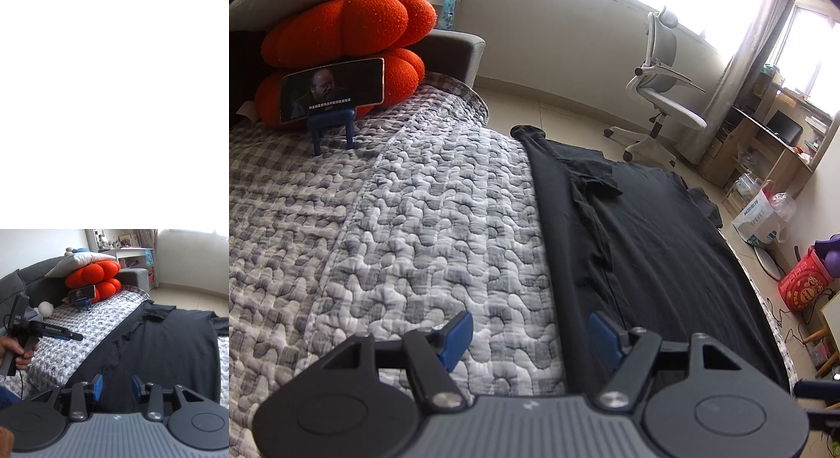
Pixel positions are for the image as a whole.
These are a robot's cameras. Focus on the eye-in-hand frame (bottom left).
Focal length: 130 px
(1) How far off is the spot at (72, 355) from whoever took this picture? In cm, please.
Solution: 38.1 centimeters or so.
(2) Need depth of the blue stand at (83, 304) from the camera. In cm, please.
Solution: Around 71.8 centimeters.
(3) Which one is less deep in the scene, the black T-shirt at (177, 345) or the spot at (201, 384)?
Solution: The spot at (201, 384) is closest.
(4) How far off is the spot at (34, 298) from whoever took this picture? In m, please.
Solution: Maybe 0.787 meters.
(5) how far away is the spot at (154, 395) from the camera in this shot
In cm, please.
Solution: Around 7.3 centimeters.
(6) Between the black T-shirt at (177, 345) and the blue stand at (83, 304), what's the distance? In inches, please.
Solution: That's roughly 22.5 inches.
